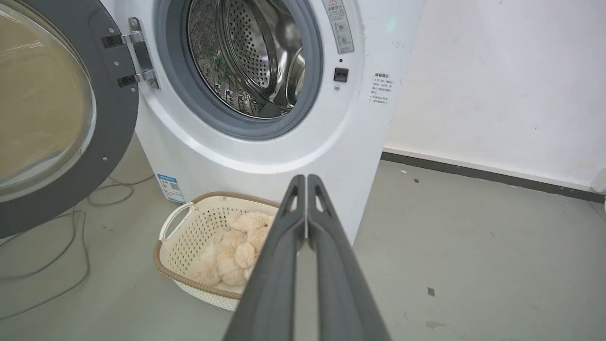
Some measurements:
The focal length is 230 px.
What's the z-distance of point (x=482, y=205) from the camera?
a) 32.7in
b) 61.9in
a
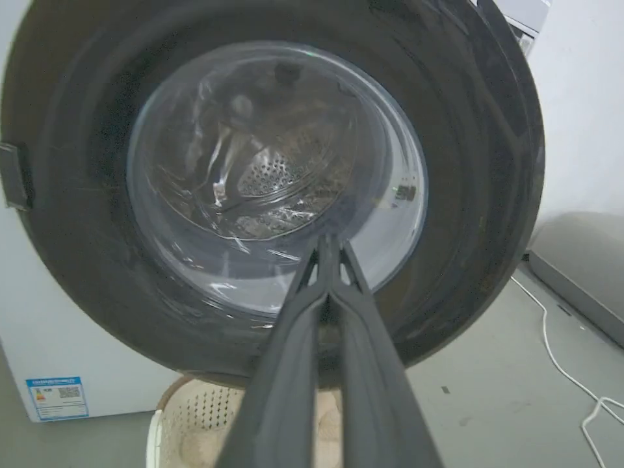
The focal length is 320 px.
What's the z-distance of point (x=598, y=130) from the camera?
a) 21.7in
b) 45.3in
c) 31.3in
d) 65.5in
b
